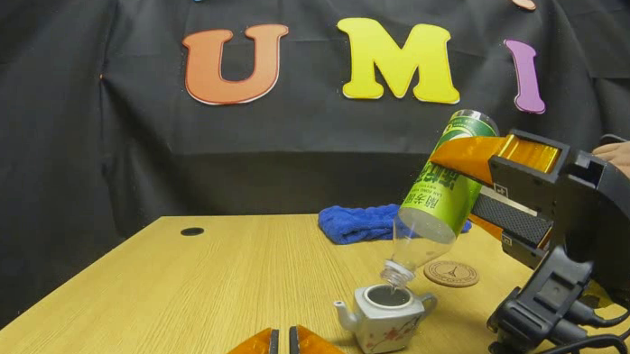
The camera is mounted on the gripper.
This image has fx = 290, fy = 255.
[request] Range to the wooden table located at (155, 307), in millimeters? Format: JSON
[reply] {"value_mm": 269}
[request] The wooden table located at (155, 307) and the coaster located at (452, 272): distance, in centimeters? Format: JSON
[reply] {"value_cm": 41}
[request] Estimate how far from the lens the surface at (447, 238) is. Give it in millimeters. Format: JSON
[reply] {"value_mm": 198}
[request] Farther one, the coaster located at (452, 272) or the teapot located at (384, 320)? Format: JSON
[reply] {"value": "coaster"}
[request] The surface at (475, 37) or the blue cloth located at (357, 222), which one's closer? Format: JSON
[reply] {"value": "blue cloth located at (357, 222)"}
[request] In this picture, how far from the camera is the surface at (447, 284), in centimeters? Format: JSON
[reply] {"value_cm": 35}
